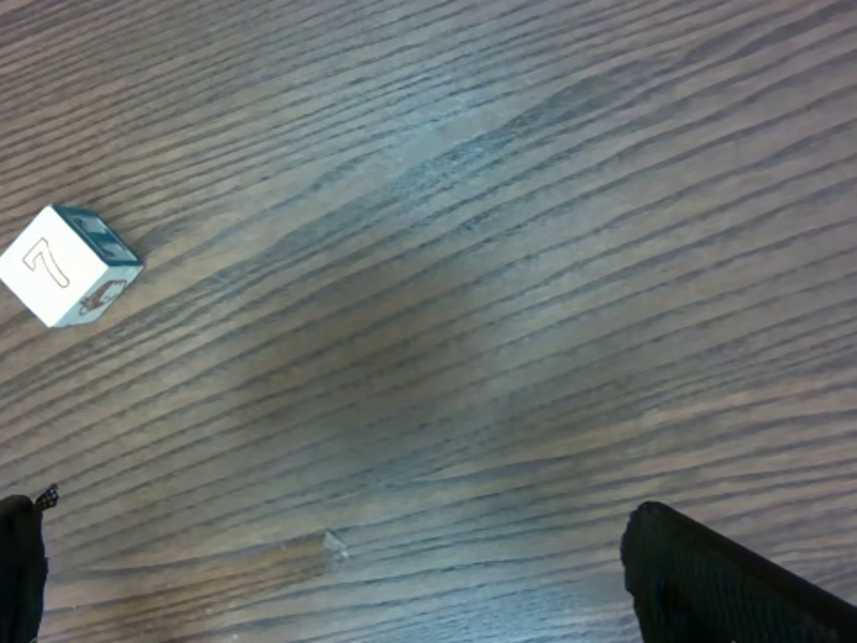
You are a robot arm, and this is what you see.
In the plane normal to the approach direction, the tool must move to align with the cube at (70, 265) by nine centimetres left and one centimetre up.
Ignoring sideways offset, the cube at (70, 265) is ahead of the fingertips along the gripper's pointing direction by eleven centimetres.
